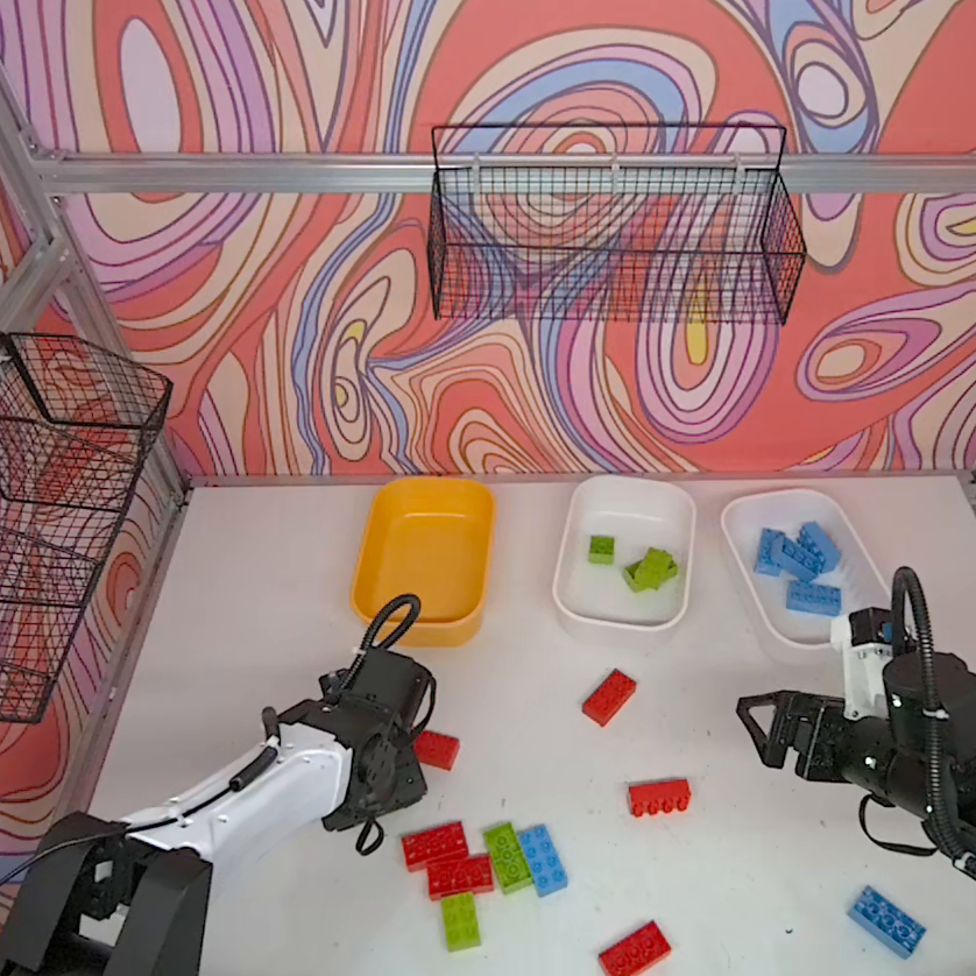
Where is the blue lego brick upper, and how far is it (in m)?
(775, 552), 1.114 m
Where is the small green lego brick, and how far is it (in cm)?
(658, 567), 108.9 cm
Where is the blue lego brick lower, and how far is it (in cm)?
(807, 559), 111.6 cm
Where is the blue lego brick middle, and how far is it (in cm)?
(810, 599), 108.5 cm
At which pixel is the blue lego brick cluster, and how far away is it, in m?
(542, 847), 0.875 m
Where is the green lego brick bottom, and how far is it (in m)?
(460, 913), 0.833 m
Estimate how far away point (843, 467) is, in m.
1.29
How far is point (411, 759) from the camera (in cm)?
83.1
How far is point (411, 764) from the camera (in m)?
0.83
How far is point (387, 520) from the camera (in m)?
1.18
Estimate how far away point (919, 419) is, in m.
1.23
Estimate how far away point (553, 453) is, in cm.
126.6
